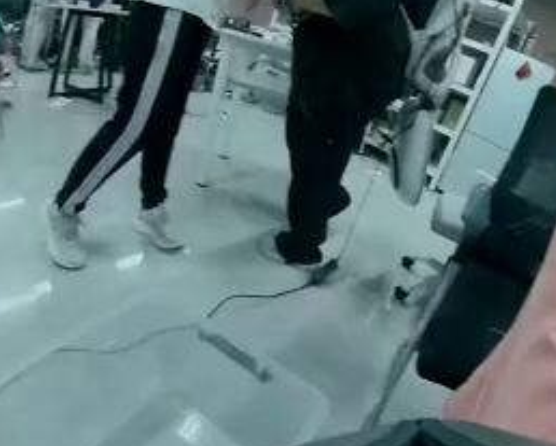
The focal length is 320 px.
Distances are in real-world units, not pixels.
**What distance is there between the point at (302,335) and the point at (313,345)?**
It comes to 5.2 cm.

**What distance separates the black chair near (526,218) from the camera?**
Estimated at 63.0 cm.

